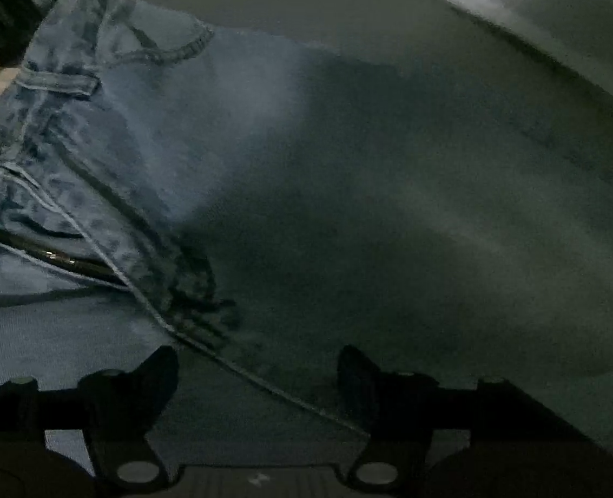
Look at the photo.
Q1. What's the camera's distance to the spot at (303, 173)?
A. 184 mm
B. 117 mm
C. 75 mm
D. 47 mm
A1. A

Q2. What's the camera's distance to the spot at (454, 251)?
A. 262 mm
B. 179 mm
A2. B

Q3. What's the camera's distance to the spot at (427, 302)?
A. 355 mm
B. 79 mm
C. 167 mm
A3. C

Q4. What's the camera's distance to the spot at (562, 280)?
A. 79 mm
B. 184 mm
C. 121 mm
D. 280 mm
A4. B

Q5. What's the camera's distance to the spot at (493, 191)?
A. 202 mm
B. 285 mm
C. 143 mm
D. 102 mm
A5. A

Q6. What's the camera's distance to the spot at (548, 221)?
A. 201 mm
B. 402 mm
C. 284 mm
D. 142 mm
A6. A

